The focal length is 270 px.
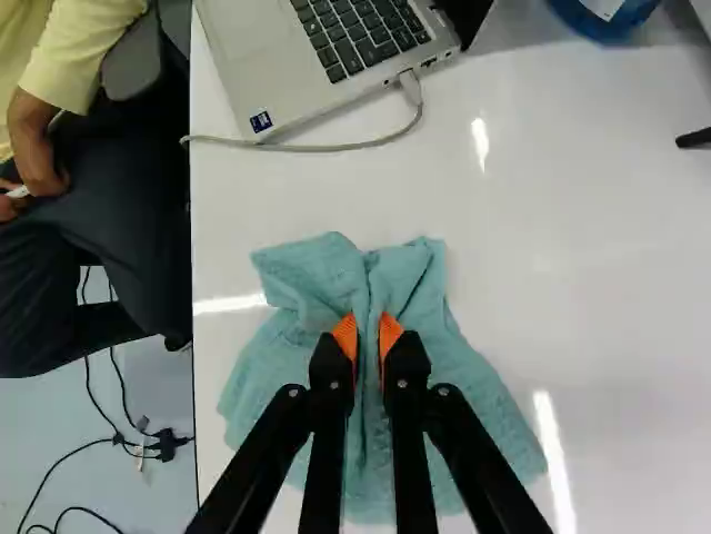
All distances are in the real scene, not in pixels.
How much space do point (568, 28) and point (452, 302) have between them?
29.7 centimetres

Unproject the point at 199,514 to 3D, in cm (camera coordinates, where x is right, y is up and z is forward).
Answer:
(-5.0, -7.2, 7.9)

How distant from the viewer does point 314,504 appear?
0.082 meters

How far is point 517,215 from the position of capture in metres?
0.222

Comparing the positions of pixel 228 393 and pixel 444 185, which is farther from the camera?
pixel 444 185

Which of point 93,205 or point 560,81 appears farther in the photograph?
point 93,205

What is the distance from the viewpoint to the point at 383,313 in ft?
0.597

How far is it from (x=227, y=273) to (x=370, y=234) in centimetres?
13.0

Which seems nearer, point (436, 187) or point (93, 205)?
point (436, 187)

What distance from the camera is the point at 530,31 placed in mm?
253

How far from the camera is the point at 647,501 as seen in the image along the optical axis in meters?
0.177

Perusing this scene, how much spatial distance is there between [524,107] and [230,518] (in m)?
0.335

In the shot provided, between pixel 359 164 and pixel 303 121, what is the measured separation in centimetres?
6.8

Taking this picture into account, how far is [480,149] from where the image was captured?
23.5 centimetres

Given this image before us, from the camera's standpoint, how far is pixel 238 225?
0.241m

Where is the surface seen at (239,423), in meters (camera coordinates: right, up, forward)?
(-0.094, -0.109, 0.198)

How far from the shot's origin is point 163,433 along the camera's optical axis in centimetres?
97.7
